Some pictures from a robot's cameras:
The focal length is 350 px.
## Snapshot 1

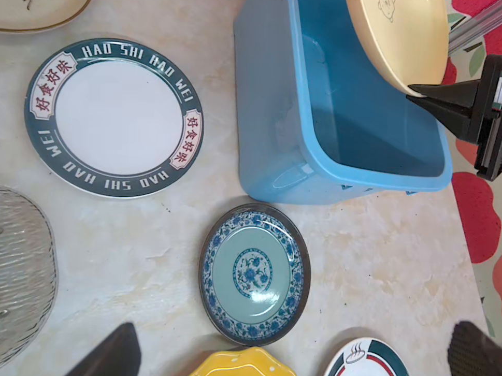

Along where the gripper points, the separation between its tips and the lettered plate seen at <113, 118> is 30.6 centimetres.
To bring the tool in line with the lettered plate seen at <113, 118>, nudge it left.
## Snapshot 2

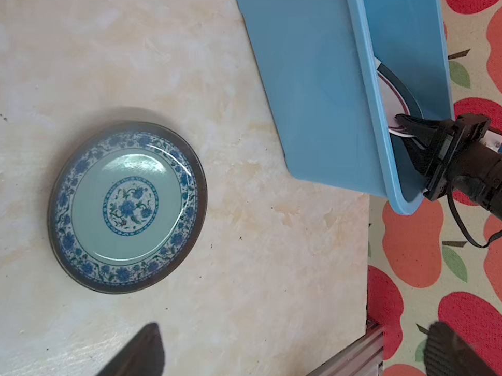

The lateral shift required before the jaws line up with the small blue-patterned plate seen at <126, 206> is 16.3 centimetres left.
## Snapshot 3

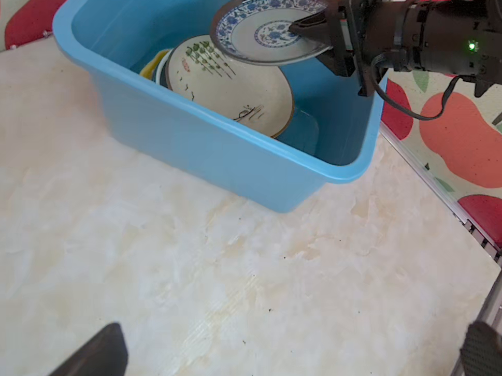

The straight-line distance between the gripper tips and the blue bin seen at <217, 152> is 31.6 centimetres.
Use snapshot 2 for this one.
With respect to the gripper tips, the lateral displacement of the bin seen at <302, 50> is 1.1 centimetres right.
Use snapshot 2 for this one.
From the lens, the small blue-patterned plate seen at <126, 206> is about 34.1 centimetres away.
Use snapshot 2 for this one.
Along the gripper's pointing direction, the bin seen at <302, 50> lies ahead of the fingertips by 34.4 centimetres.
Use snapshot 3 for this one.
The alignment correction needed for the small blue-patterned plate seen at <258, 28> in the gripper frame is 4.0 centimetres left and 1.4 centimetres up.
